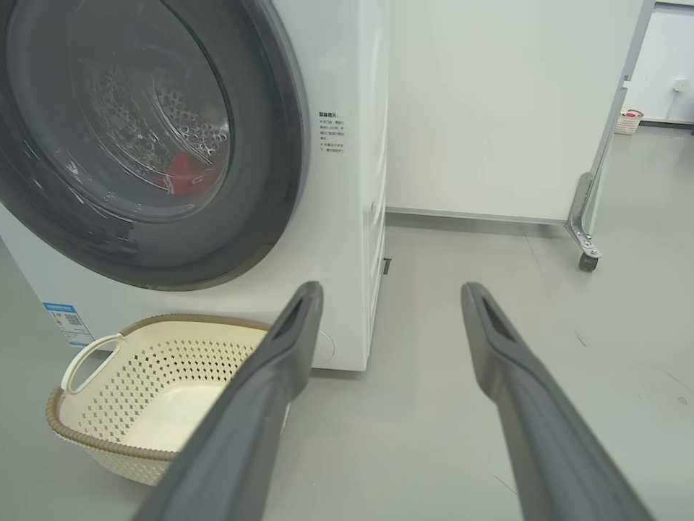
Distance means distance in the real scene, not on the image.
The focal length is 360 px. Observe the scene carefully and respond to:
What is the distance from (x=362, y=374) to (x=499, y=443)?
252 millimetres

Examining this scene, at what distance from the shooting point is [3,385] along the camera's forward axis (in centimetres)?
63.0

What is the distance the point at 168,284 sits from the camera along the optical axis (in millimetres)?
500

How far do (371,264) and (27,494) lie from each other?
578 mm

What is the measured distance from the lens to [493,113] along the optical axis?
87.5 centimetres

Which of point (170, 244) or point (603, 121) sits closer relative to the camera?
point (170, 244)

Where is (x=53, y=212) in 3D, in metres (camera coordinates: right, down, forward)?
(-0.397, -0.064, 0.508)

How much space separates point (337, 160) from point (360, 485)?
42.4cm

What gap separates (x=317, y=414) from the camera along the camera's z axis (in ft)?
1.853

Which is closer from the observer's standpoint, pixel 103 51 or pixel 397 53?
pixel 103 51

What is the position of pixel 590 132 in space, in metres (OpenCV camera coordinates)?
(0.603, -0.321, 0.846)

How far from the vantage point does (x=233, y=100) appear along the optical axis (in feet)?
1.304

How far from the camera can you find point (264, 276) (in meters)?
0.518

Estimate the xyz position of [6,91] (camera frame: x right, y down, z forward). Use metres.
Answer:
(-0.416, -0.206, 0.461)

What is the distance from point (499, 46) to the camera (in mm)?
802

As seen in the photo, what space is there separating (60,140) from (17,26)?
130 mm

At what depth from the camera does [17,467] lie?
49.9 cm

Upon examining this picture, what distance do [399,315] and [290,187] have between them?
1.498 feet

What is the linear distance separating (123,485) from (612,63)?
121.7cm

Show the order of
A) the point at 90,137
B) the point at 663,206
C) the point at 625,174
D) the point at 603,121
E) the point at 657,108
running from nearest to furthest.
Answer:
the point at 90,137 → the point at 603,121 → the point at 663,206 → the point at 625,174 → the point at 657,108

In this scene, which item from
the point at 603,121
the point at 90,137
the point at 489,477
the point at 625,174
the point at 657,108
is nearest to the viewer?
the point at 489,477

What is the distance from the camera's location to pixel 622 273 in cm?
86.8
